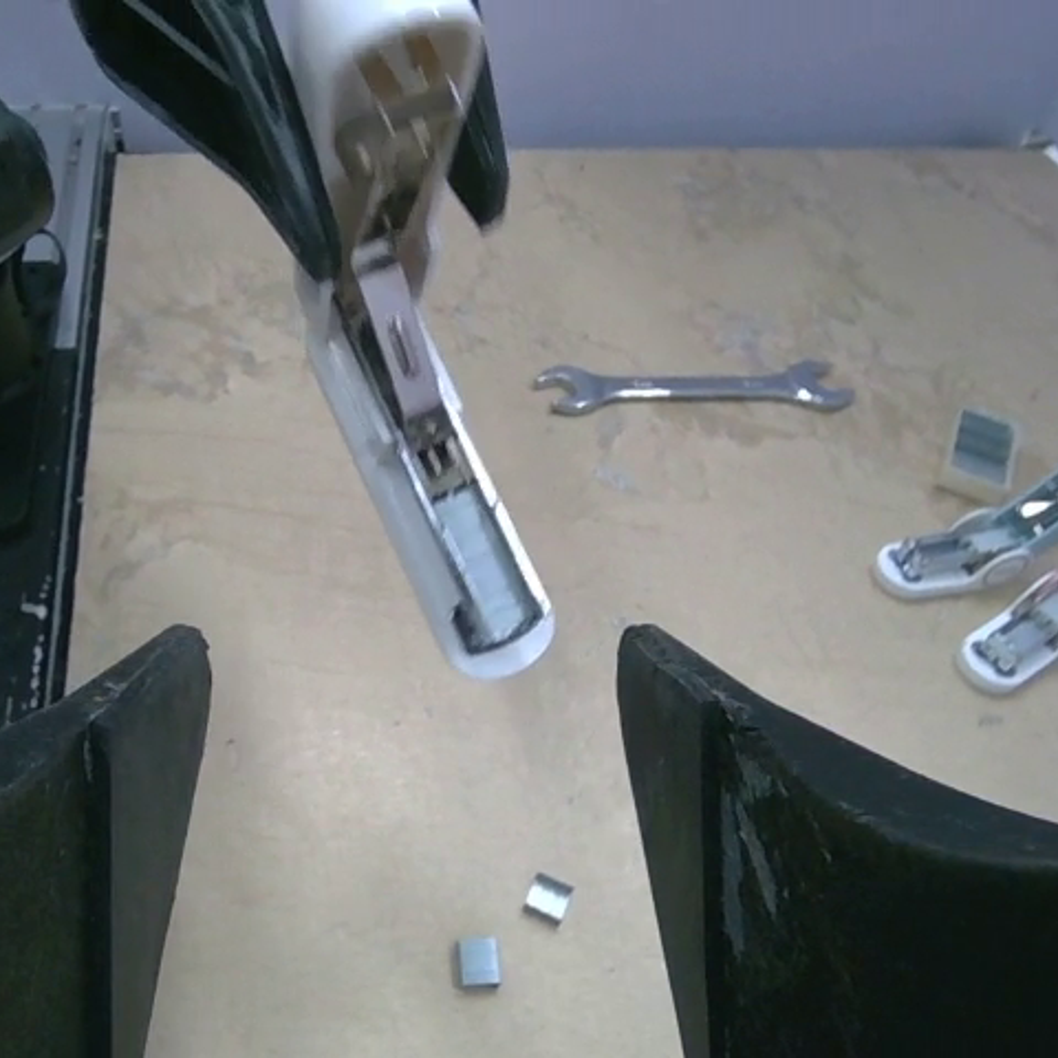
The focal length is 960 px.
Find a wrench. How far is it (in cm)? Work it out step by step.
Location: (589, 386)
Edge pixels: (565, 390), (821, 385)
Size in the image = √((821 - 565)² + (390 - 385)²) = 256 px
True size ≈ 14.2 cm
Depth = focal length × true size / size in the image = 960 × 14.2 / 256 = 53.2 cm
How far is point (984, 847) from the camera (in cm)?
6.4
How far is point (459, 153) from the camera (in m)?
0.17
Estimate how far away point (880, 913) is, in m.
0.07
